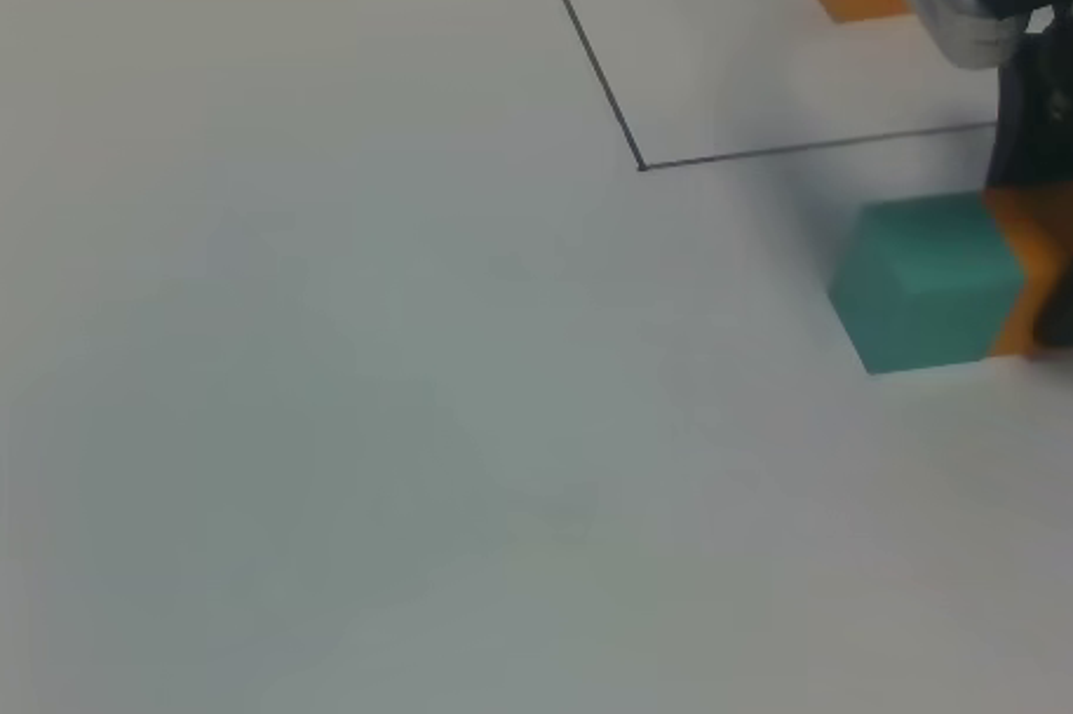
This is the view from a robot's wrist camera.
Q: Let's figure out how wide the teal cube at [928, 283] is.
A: 2.4 in.
